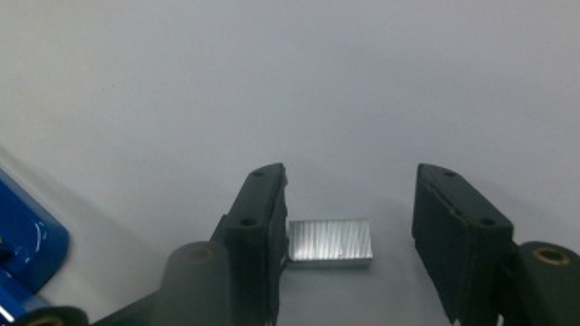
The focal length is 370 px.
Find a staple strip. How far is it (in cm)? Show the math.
Position in the image: (330, 243)
Edges: (329, 219), (329, 267)
Apparent size = 267 − 219 = 48 px
Physical size ≈ 1.4 cm
Depth = focal length × physical size ÷ apparent size = 370 × 1.4 ÷ 48 = 10.8 cm
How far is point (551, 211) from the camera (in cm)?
11.8
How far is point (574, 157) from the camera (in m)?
0.128
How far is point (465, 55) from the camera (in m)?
0.152
